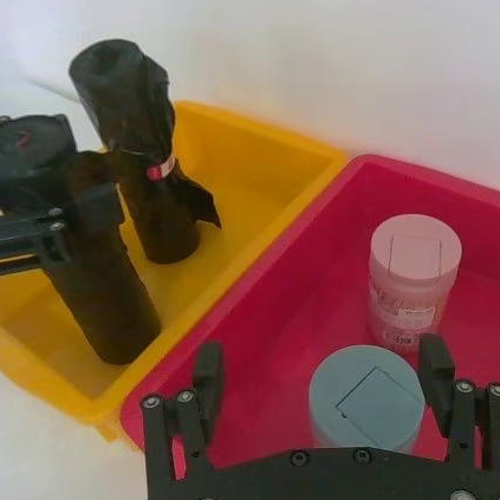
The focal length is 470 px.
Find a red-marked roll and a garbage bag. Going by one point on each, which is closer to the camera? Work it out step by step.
Red-marked roll: pixel (145, 144), depth ~ 28.7 cm
Garbage bag: pixel (99, 291), depth ~ 25.3 cm
Comparison: 25.3 < 28.7
Answer: garbage bag
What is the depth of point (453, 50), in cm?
27.2
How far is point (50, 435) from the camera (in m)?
0.28
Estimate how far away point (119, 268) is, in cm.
25.7
